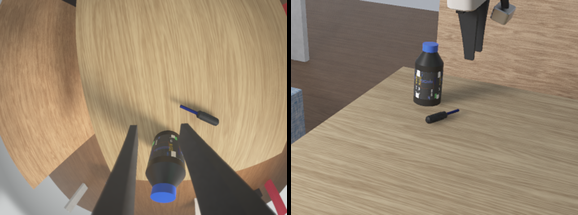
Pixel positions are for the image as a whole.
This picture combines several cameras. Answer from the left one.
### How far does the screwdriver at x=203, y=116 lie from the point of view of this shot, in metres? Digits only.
0.169

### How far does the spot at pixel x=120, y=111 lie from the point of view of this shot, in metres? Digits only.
0.215

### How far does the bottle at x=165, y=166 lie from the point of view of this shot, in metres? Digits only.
0.122

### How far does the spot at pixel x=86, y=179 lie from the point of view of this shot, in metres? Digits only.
1.730

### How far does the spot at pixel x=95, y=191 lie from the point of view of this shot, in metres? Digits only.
1.836

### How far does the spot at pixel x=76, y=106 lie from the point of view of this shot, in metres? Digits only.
0.508

